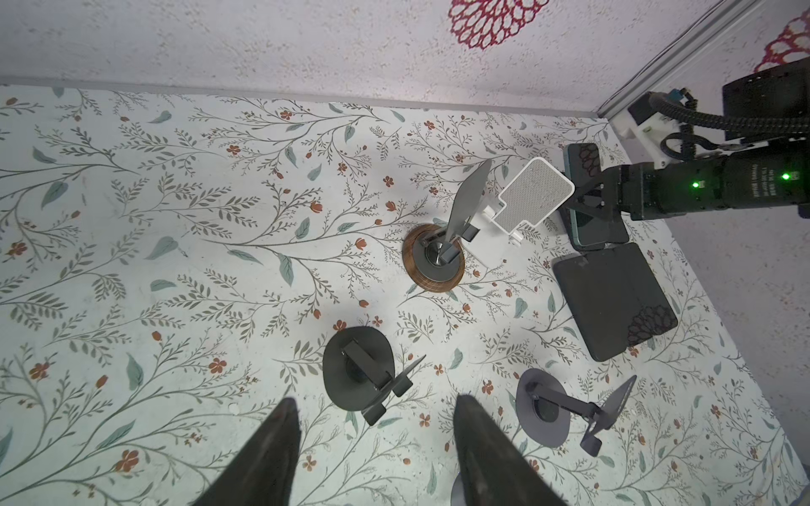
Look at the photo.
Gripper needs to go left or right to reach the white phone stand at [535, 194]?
The answer is right.
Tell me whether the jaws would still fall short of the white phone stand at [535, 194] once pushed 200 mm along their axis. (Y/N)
Y
